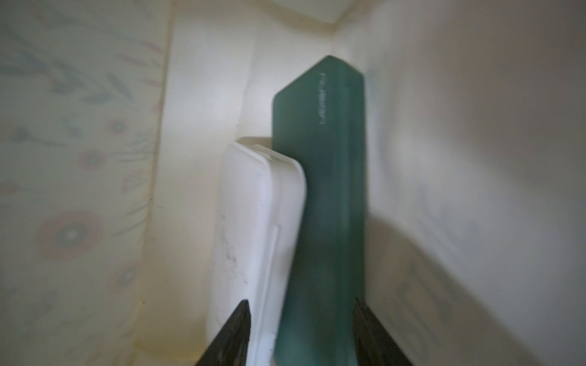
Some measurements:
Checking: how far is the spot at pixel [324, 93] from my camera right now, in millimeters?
129 mm
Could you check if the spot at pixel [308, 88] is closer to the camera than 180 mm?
yes
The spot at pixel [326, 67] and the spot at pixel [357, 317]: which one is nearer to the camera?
the spot at pixel [357, 317]
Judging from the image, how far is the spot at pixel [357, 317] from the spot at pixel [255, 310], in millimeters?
103 mm
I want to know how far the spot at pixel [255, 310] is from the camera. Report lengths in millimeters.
160 mm
